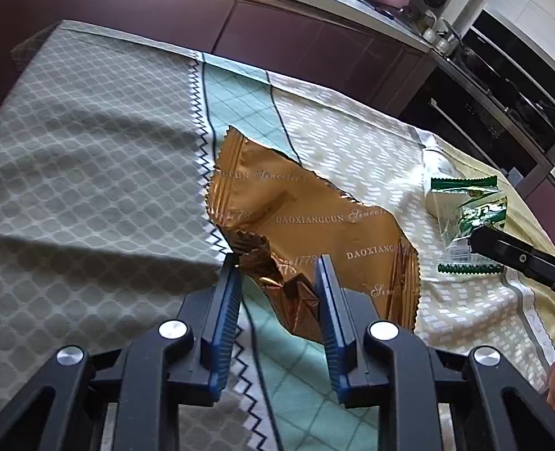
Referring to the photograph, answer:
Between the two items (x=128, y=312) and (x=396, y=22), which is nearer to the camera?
(x=128, y=312)

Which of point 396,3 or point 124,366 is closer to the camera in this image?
point 124,366

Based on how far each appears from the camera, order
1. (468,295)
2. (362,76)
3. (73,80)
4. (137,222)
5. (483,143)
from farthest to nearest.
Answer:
(483,143), (362,76), (468,295), (73,80), (137,222)

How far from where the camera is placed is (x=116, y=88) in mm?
244

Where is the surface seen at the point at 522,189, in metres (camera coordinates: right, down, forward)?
(1.246, -0.140, 1.434)

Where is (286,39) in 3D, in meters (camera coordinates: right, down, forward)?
(0.024, -0.457, 0.771)

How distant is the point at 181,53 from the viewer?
317mm

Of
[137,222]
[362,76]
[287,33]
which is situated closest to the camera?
[137,222]

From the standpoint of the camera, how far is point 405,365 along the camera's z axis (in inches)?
2.75

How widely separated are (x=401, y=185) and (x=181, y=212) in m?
0.265

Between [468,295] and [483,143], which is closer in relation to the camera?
[468,295]

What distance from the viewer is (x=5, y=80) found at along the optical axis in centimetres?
37.3

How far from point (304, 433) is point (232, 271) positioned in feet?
0.355

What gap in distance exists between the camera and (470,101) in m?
1.492

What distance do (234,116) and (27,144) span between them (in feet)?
0.612

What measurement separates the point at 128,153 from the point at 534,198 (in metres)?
1.829

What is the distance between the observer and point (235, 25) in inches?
24.40

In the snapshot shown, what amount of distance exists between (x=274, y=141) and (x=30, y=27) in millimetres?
402

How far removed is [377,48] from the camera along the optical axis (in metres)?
1.130

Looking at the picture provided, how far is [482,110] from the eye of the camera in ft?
4.835

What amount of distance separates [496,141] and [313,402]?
5.860ft

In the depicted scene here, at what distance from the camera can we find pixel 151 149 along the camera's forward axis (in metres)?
0.225

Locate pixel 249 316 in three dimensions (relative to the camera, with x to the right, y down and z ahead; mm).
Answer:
(-15, 50, 183)
